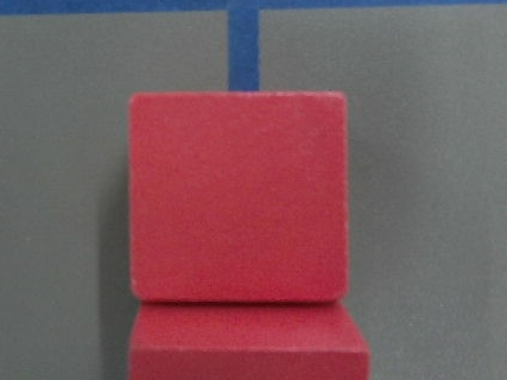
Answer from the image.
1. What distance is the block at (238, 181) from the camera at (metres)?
0.130
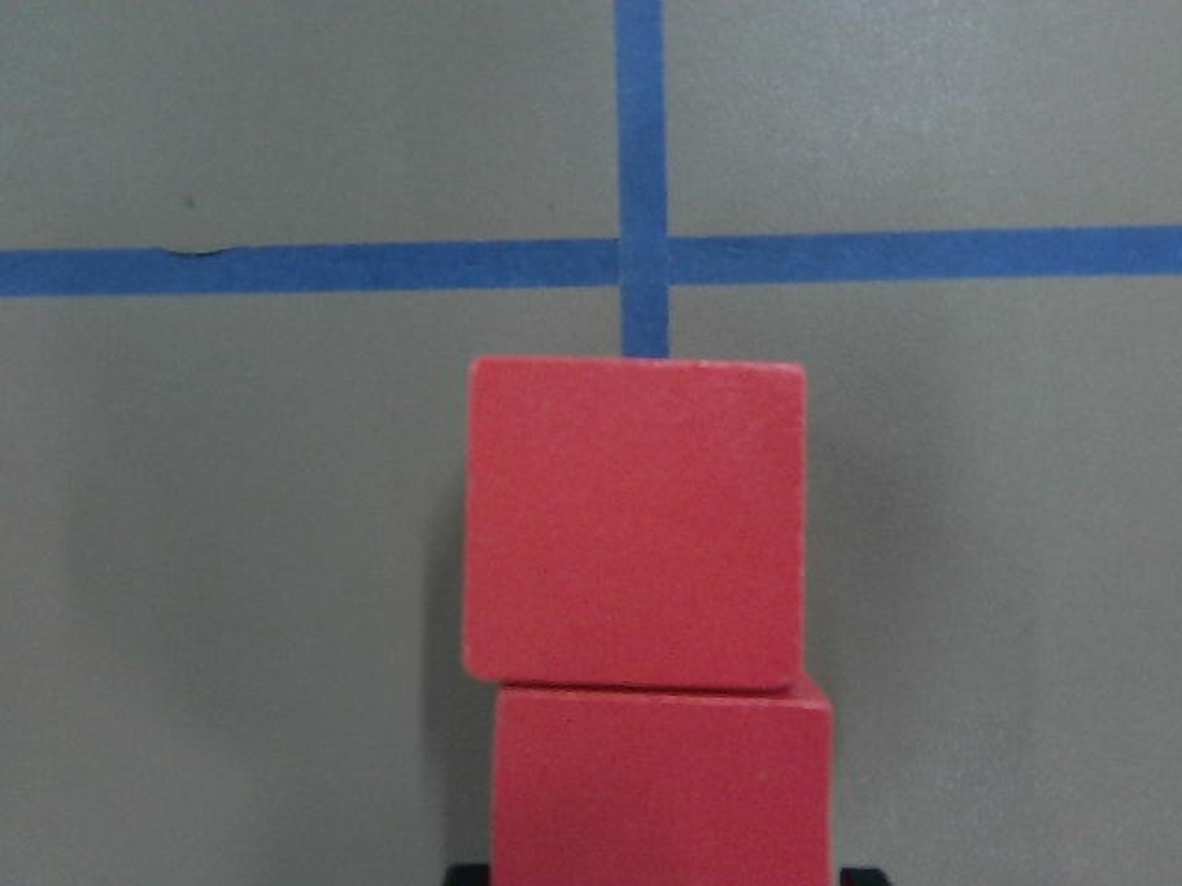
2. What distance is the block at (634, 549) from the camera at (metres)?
0.130
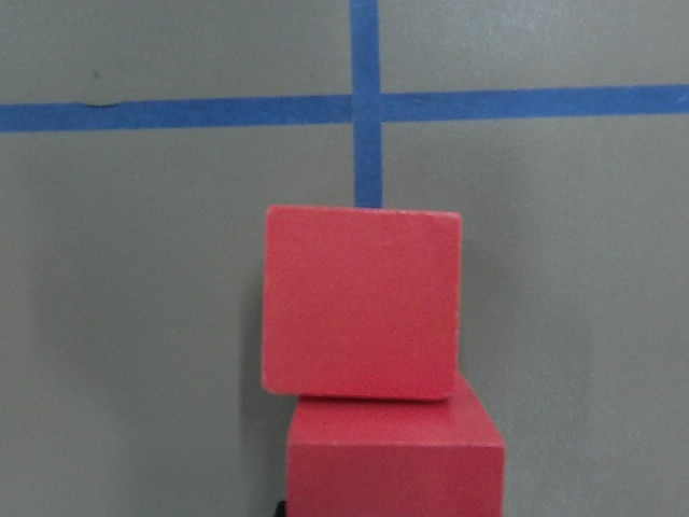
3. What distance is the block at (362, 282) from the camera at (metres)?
0.130
